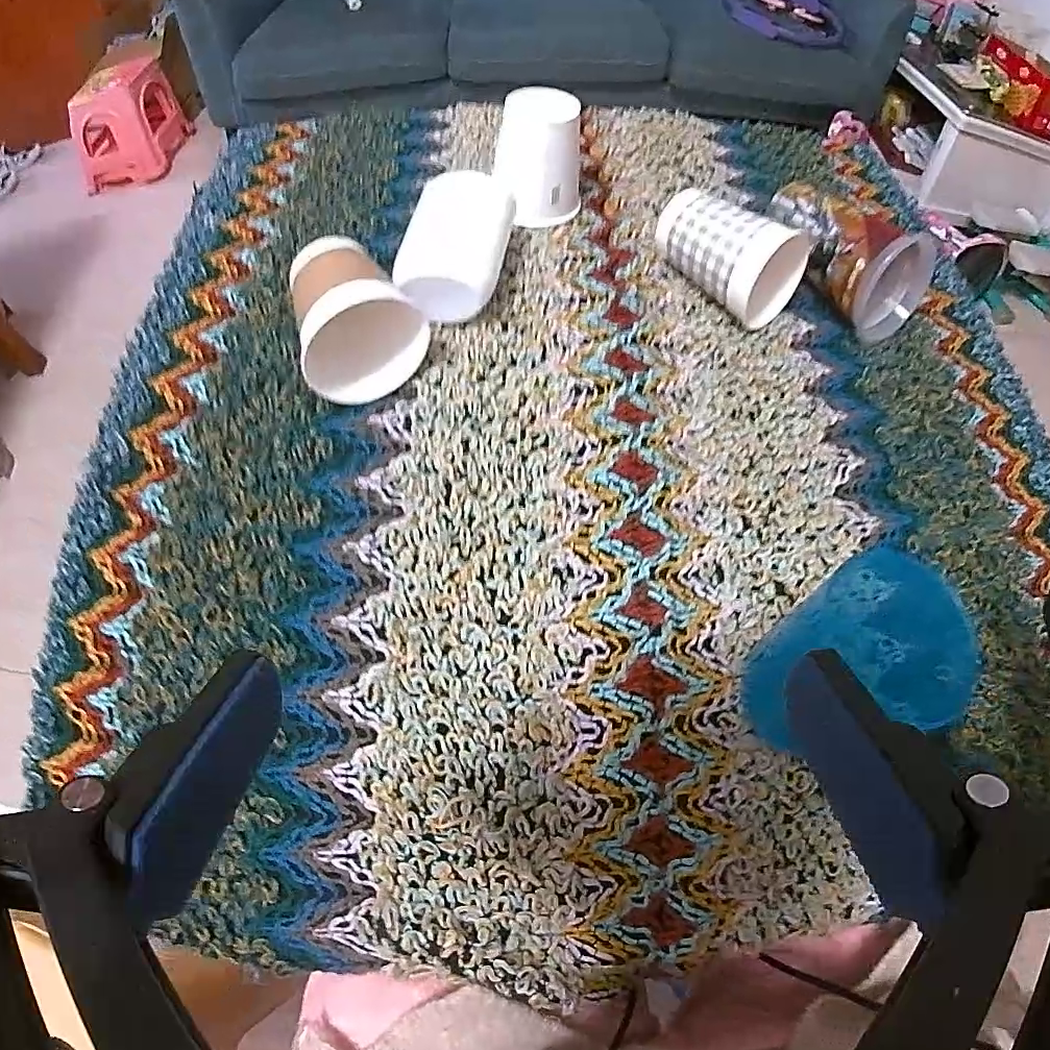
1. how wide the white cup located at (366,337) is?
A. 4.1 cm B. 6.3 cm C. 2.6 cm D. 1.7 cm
B. 6.3 cm
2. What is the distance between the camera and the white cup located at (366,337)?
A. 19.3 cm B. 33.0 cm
B. 33.0 cm
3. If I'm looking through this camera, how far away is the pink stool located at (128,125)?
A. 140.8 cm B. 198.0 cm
A. 140.8 cm
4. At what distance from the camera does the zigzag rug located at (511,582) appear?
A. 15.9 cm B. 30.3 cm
B. 30.3 cm
